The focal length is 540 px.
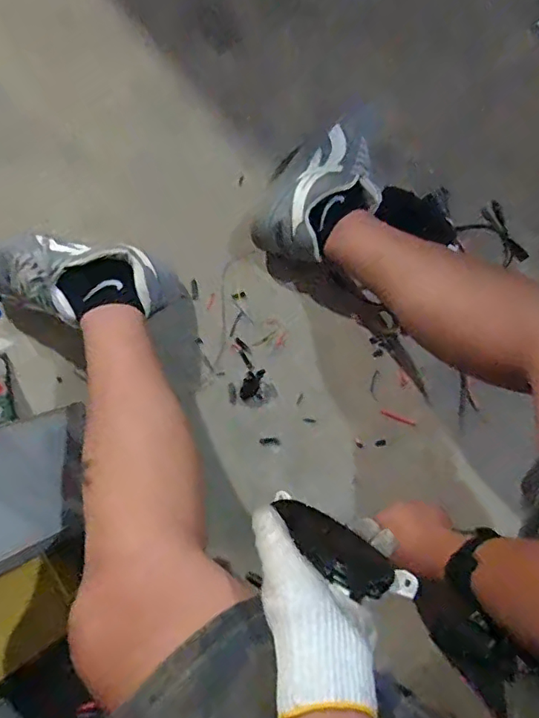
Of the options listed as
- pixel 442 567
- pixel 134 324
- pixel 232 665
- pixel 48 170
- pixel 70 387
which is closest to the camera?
pixel 232 665

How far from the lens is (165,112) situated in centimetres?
90.5

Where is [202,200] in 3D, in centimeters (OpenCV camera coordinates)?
(-10.2, -24.2, 82.9)

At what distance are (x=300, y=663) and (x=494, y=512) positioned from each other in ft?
1.432

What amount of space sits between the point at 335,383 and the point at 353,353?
0.051m

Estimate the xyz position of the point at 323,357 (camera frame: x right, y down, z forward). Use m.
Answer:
(0.076, -0.002, 0.772)

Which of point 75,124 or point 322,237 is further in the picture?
point 75,124

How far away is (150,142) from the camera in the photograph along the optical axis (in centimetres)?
87.6

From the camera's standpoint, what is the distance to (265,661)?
0.406 metres

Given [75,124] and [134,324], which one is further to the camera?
[75,124]

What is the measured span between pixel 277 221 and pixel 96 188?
30.7 centimetres

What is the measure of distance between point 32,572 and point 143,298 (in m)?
0.350

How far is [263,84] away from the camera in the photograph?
0.875 m

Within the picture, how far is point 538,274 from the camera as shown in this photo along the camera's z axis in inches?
32.47

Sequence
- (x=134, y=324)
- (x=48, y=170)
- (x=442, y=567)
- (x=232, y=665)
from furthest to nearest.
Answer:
(x=48, y=170), (x=134, y=324), (x=442, y=567), (x=232, y=665)

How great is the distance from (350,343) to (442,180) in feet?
1.012

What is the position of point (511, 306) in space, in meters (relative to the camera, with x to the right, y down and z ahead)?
(0.242, -0.052, 0.544)

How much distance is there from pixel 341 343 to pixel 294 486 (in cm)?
21.1

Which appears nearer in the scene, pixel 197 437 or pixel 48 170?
pixel 197 437

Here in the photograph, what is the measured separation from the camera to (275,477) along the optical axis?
0.725 metres

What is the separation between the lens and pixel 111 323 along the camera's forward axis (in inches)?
25.80

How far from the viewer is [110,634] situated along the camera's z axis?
0.411 meters

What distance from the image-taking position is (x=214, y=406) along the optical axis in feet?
2.456
